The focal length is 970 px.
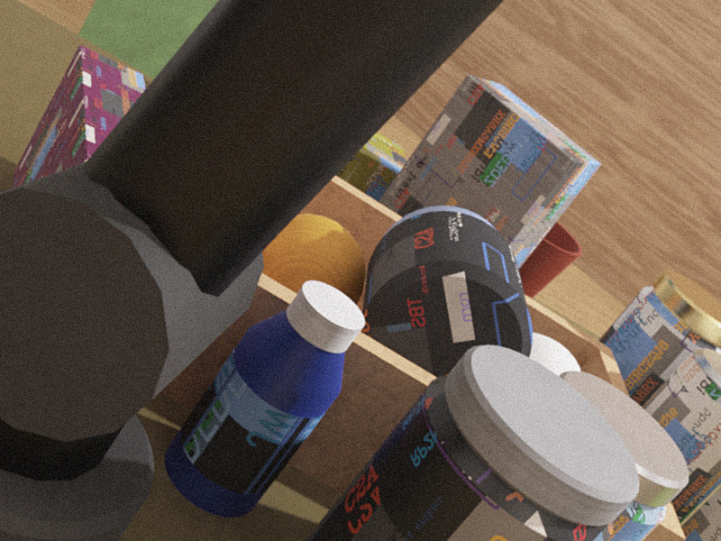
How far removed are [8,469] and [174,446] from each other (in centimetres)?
10.9

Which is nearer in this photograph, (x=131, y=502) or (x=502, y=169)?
(x=131, y=502)

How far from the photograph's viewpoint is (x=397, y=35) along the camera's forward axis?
0.254 metres

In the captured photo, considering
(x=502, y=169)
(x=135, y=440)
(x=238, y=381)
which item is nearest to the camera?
(x=135, y=440)

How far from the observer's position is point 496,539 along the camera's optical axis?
0.306m

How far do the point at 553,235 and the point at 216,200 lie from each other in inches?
23.64

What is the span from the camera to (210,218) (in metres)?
0.279

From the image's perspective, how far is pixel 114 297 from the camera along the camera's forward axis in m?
0.275

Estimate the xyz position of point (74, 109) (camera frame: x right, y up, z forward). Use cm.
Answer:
(-13.9, 7.8, 47.2)

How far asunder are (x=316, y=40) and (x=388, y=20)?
0.019m

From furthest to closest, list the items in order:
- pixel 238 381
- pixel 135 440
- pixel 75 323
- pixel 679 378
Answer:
pixel 679 378
pixel 238 381
pixel 135 440
pixel 75 323

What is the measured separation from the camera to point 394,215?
630 mm

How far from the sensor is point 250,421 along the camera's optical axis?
39.5 cm

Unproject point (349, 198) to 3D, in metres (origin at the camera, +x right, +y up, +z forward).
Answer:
(-0.007, 0.046, 0.618)

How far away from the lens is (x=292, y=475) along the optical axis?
18.53 inches

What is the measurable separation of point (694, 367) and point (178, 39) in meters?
2.228

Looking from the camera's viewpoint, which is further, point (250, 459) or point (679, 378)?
point (679, 378)

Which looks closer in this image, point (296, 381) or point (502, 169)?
point (296, 381)

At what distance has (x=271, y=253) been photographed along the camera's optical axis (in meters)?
0.545

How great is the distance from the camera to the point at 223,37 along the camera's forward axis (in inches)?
10.44

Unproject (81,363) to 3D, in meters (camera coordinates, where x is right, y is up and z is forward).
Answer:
(-0.082, -0.027, 0.284)

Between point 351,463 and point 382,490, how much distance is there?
146mm

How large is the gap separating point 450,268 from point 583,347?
0.206 m
